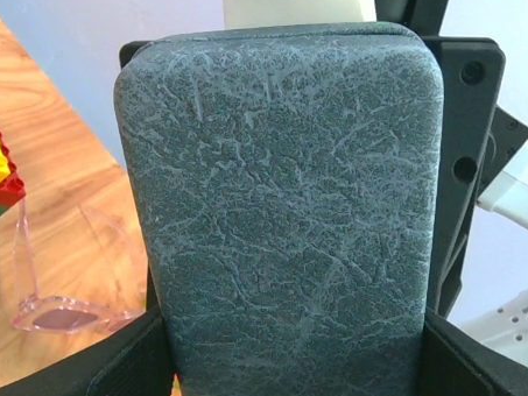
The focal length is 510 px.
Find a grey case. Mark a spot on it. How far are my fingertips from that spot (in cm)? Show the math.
Where the fingertips would meet: at (293, 313), depth ≈ 14.9 cm
Grey case: at (281, 118), depth ≈ 10.1 cm
Ahead = object depth - fingertip depth = 10.1 - 14.9 = -4.8 cm
Right of the fingertips ≈ -0.2 cm
Down from the fingertips ≈ -4.5 cm
Distance = √(ahead² + right² + down²) = √((-4.8)² + (-0.2)² + (-4.5)²) = 6.6 cm
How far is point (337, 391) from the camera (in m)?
0.132
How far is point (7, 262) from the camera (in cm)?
39.5
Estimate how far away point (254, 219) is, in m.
0.110
